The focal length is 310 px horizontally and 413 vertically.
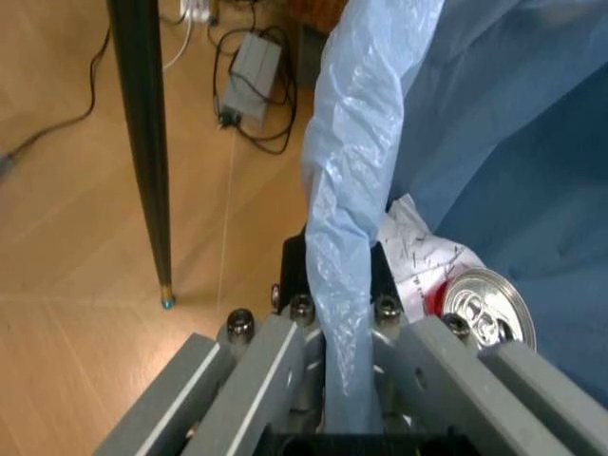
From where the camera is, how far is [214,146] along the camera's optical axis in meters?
0.939

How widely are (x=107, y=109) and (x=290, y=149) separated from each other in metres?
0.551

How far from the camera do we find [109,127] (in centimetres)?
89.3

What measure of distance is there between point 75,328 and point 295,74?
0.852m

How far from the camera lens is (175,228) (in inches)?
32.87

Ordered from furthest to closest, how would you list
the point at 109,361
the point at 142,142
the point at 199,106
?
the point at 199,106, the point at 109,361, the point at 142,142

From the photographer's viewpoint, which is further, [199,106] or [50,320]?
[199,106]

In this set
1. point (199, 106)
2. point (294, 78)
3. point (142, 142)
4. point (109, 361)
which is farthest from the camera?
point (294, 78)

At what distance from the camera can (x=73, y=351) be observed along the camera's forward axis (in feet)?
2.284

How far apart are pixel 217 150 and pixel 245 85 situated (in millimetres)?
186

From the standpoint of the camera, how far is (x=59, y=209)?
0.793 metres

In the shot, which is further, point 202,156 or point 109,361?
point 202,156

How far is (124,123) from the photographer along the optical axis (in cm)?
90.5

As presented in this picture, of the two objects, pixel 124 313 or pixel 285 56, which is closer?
pixel 124 313

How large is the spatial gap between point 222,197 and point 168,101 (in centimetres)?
30.5

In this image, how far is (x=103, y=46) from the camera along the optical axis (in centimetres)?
97.9

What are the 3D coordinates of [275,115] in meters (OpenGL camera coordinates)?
(-0.093, 0.283, -1.020)

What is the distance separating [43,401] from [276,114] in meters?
0.819

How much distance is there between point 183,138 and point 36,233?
0.408 m

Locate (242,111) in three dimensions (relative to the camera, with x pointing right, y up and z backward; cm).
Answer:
(-18.9, 27.3, -95.2)

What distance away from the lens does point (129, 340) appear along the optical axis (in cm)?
72.4

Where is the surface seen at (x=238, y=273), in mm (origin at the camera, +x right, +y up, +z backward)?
(-175, -87, -830)

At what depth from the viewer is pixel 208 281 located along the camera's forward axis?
0.807 metres
